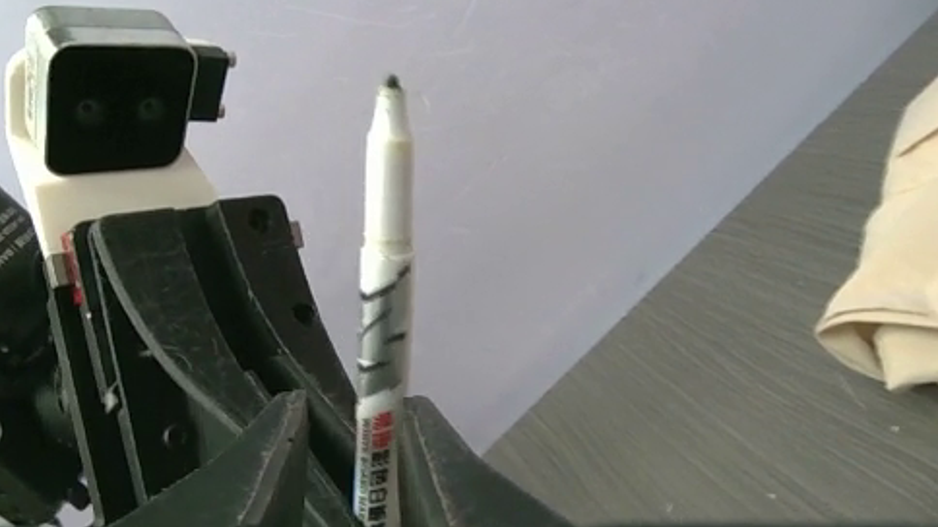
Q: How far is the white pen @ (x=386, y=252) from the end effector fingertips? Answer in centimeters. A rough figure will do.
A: 3 cm in a straight line.
